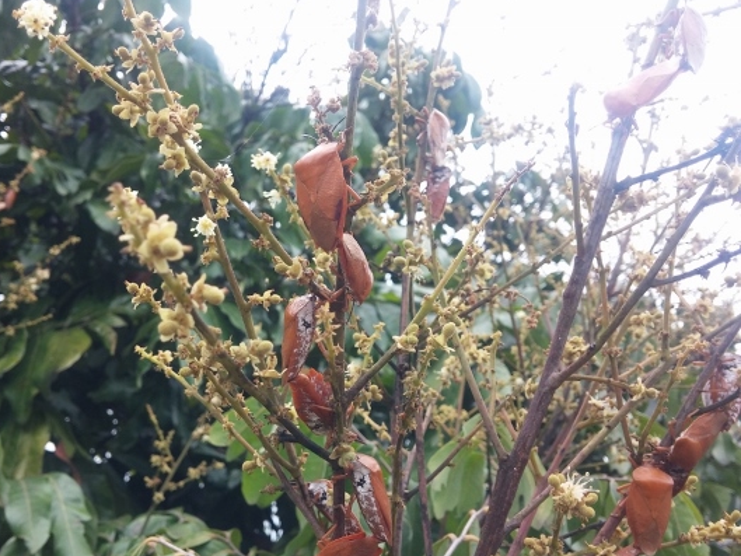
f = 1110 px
What is the maximum extent of the orange-brown insect body at pixel (324, 193)? [millimetres] Digits only. 25
Grasp planning: width of the orange-brown insect body at pixel (324, 193)? [millimetres] Digits only. 14
The orange-brown insect body at pixel (324, 193) — depth? [millimetres] Digits only. 264
